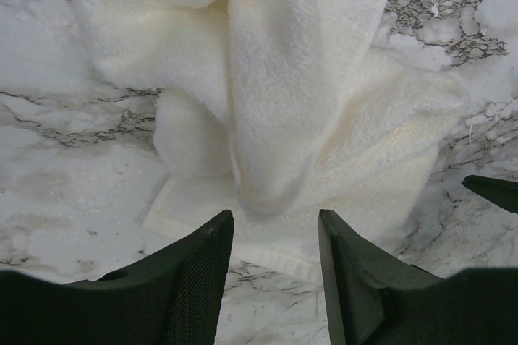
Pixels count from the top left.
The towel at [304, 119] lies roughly 2.1 inches from the fingertips.
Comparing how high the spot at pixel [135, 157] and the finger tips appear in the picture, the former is higher.
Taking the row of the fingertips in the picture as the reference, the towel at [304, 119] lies above it.
